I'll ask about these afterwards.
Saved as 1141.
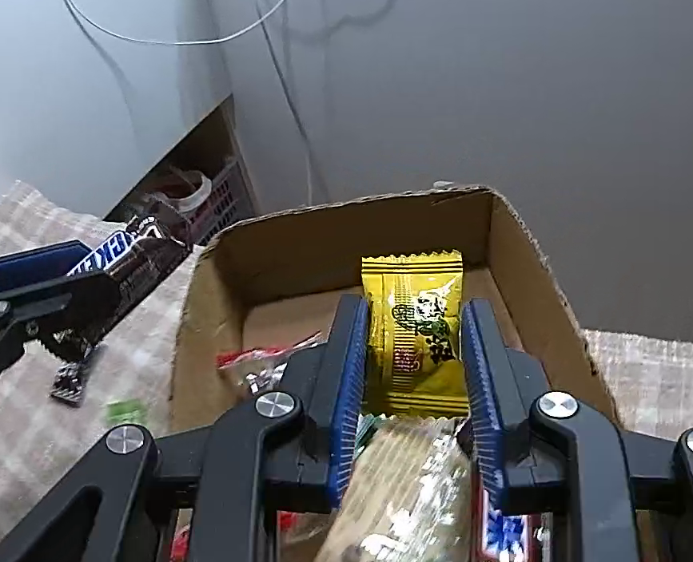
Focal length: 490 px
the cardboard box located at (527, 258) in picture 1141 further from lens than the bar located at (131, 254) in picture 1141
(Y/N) Y
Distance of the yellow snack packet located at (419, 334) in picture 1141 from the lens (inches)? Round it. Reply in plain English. Approximately 5 in.
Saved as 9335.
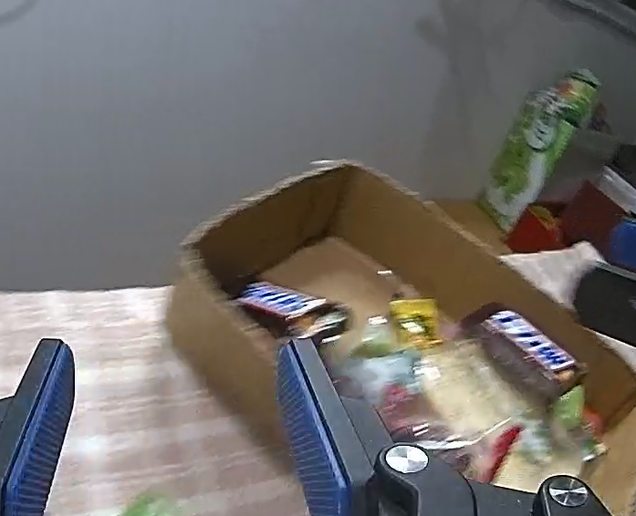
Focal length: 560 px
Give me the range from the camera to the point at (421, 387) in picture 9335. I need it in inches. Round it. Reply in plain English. Its depth is about 11 in.
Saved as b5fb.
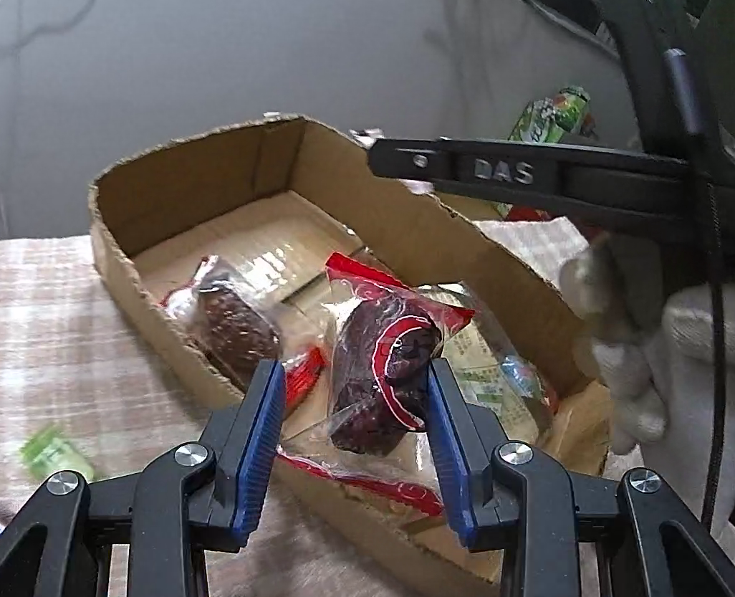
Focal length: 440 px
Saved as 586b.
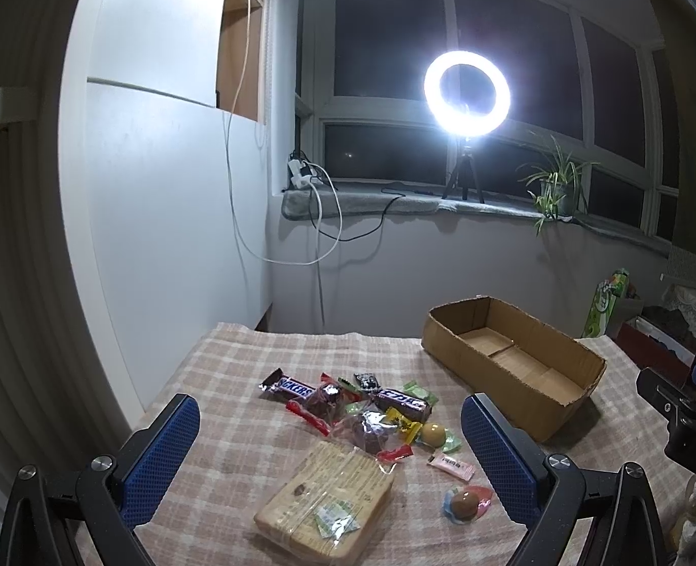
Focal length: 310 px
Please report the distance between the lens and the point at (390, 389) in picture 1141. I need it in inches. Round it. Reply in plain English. It's roughly 5 in from the lens.
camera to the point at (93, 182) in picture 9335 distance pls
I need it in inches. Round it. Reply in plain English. I'd say 27 in.
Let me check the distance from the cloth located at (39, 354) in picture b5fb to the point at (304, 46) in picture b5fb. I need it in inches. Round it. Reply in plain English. I get 22 in.
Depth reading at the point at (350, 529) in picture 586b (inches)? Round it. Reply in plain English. Estimated at 7 in.
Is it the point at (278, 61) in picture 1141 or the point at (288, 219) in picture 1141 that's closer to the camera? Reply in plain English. The point at (288, 219) in picture 1141 is nearer.
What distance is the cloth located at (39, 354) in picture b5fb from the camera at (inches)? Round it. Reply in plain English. 7 in or so.
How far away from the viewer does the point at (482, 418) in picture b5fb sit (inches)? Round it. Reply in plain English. The point at (482, 418) in picture b5fb sits about 4 in away.
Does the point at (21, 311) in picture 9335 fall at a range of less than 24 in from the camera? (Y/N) Y
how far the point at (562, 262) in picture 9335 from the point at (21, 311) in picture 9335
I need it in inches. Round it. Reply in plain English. My estimate is 18 in.
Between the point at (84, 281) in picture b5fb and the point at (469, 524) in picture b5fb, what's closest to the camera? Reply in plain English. The point at (469, 524) in picture b5fb is in front.
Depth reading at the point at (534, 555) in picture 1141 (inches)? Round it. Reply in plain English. About 5 in.
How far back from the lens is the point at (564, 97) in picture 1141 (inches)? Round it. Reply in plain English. About 21 in.
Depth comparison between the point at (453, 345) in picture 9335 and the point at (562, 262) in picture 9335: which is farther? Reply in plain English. That's the point at (562, 262) in picture 9335.
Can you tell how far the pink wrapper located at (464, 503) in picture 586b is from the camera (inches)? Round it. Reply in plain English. The depth is 8 in.
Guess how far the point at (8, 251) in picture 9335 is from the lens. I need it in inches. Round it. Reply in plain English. I'd estimate 27 in.
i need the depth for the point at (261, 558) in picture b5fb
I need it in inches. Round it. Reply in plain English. I'd say 6 in.
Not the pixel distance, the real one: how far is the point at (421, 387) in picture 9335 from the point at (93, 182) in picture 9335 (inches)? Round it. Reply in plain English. Somewhere around 22 in.
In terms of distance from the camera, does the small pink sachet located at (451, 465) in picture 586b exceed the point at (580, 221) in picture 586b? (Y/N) N
